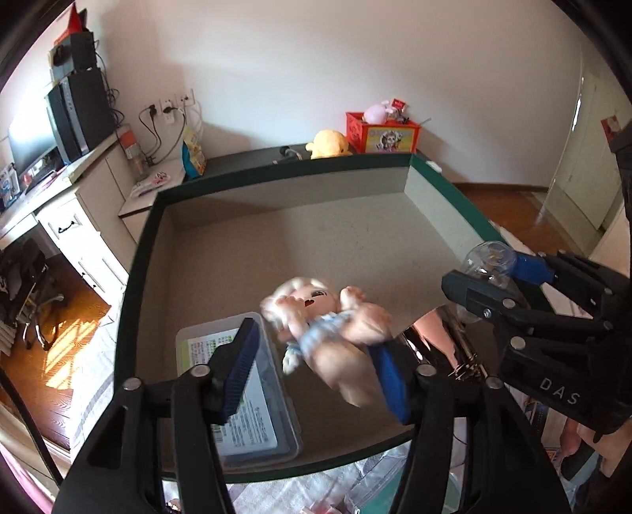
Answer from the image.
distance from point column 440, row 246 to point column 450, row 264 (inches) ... 0.9
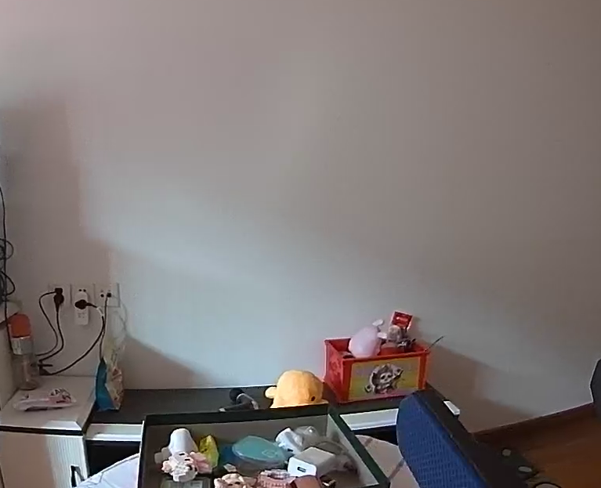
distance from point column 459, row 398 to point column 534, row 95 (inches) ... 51.1
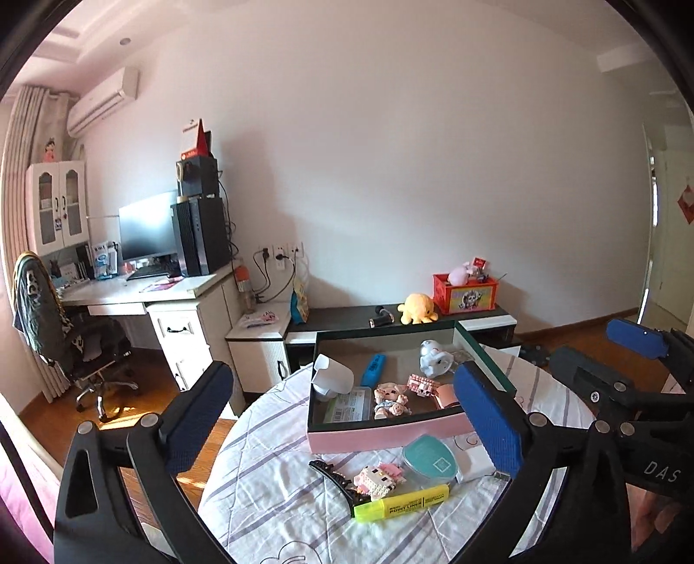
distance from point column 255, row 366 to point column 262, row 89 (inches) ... 58.8
